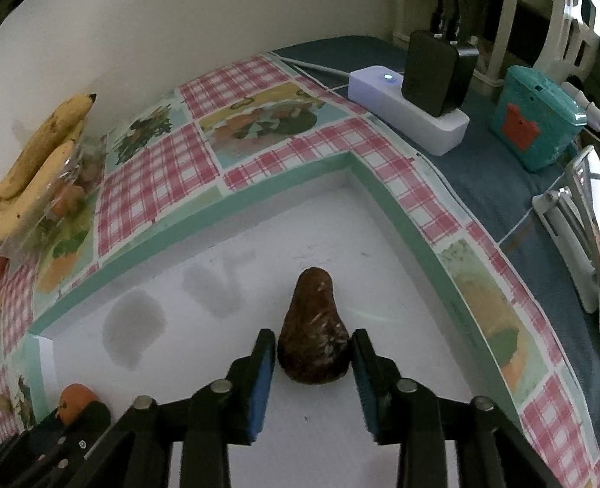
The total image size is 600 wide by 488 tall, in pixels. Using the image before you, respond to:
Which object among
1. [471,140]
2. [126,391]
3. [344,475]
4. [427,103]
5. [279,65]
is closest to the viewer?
[344,475]

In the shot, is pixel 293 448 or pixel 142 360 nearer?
pixel 293 448

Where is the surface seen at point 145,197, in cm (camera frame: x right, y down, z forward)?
(-13.1, -4.2, 19.6)

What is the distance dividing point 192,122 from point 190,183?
111 millimetres

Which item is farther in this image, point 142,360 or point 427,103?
point 427,103

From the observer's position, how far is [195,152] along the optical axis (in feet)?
0.700

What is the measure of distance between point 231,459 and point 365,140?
231mm

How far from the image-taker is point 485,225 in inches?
6.12

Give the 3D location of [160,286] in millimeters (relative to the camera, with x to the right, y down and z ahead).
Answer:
(-93, 26, 157)

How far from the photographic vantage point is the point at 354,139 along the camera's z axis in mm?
192

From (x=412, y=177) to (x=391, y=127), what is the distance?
0.213 ft

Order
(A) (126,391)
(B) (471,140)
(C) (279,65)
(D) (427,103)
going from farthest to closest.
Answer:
(C) (279,65) → (B) (471,140) → (D) (427,103) → (A) (126,391)

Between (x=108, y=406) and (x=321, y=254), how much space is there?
18.0cm

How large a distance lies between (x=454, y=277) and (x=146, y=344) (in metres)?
0.198

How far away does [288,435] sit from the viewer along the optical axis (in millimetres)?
109

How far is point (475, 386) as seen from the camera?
0.104 meters

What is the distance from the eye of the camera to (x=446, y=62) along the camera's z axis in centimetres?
13.2

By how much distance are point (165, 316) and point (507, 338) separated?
0.216 m

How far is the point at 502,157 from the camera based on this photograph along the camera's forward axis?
18.6cm

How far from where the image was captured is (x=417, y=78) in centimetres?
16.4

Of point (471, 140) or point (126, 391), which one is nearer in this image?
point (126, 391)

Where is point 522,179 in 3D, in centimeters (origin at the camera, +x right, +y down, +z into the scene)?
(19.9, -6.5, 17.2)

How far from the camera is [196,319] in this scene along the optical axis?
0.144 m
